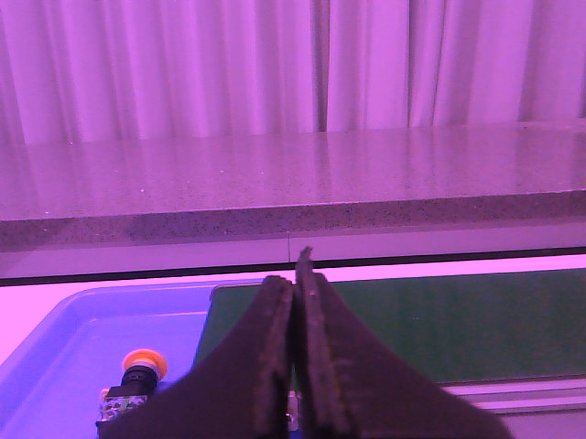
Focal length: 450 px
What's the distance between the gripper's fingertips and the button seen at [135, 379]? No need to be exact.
Around 12 inches, I'd say.

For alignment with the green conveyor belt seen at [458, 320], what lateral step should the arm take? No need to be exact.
5 inches to the right to line up with the green conveyor belt seen at [458, 320].

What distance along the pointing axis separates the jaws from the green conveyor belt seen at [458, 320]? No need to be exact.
About 9 inches.

